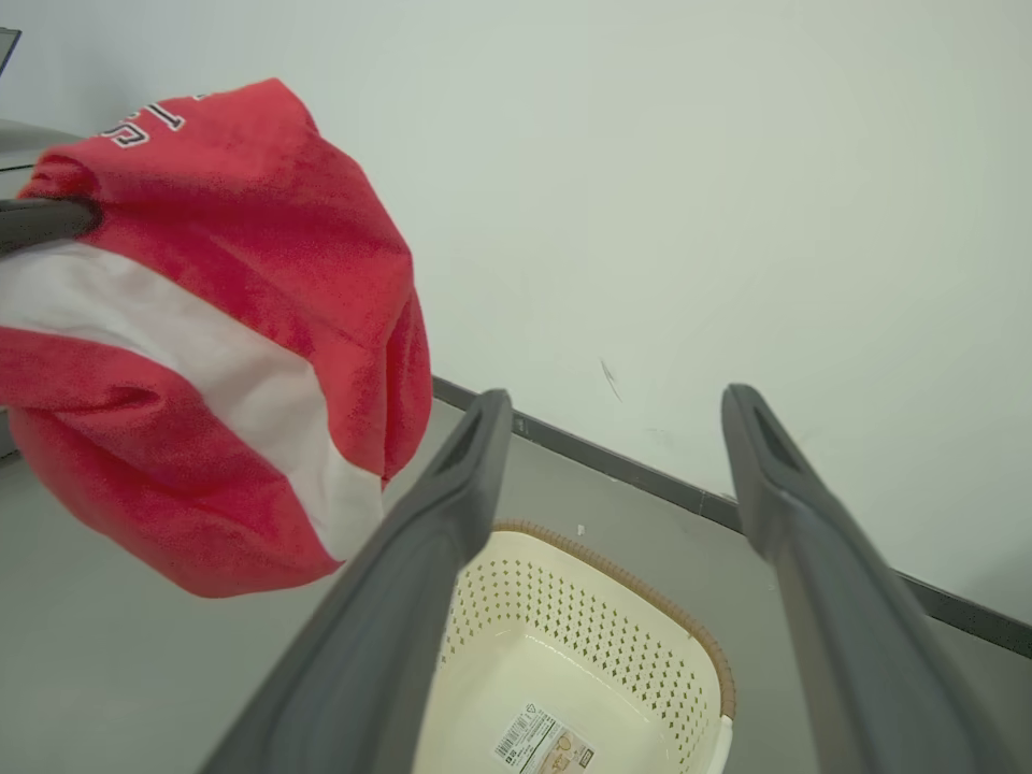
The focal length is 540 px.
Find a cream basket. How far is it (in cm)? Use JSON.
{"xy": [556, 629], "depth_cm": 56.0}
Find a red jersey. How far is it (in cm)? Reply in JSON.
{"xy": [213, 324], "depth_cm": 16.4}
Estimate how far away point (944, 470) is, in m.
0.52
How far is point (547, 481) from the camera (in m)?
0.79
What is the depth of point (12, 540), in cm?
66.2
